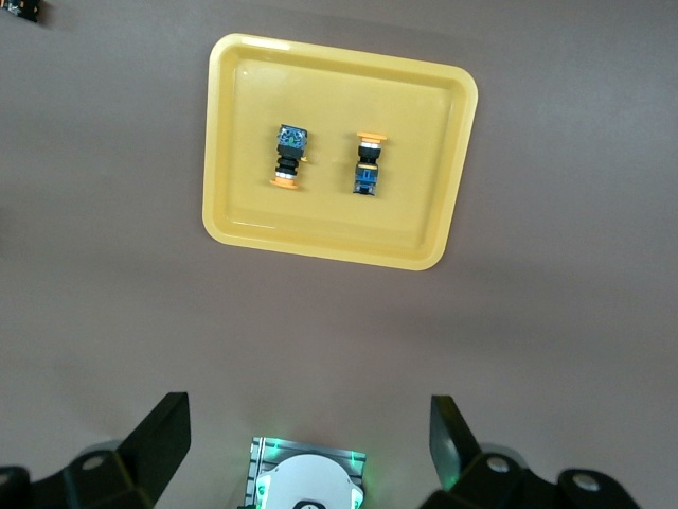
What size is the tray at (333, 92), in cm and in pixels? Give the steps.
True size ≈ 33.4 cm
Opposite edges: (206, 135), (461, 171)
Size in the image = √((461 − 206)² + (171 − 135)²) = 258 px
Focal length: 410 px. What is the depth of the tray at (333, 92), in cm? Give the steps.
Depth = focal length × true size ÷ size in the image = 410 × 33.4 ÷ 258 = 53.1 cm
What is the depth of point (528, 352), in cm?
63.7
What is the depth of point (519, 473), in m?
0.102
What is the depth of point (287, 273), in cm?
60.5
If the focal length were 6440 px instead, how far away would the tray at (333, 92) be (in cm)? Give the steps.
Depth = focal length × true size ÷ size in the image = 6440 × 33.4 ÷ 258 = 833.7 cm
